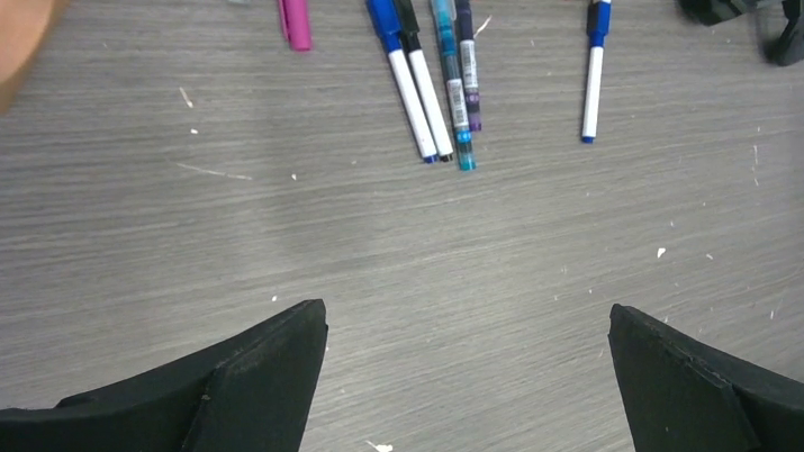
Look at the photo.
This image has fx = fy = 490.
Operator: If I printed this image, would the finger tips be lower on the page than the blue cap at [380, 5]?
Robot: Yes.
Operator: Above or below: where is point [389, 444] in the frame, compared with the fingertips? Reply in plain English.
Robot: Point [389, 444] appears below the fingertips in the frame.
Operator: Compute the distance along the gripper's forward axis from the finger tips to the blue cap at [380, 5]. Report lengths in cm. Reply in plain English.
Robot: The forward offset of the blue cap at [380, 5] from the gripper's fingertips along the tool axis is 21.4cm.
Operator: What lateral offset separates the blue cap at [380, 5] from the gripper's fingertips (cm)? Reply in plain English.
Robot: The left-right offset of the blue cap at [380, 5] with respect to the end effector is 5.3cm left.
